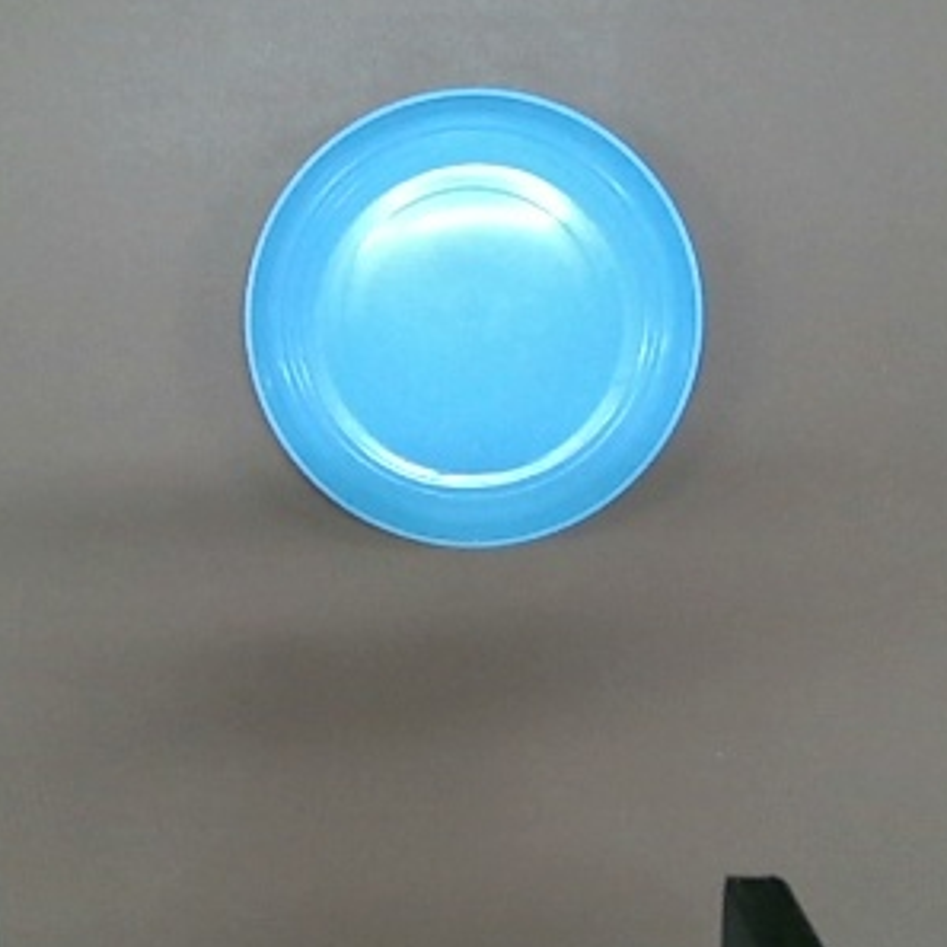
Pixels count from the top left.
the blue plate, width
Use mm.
roughly 196 mm

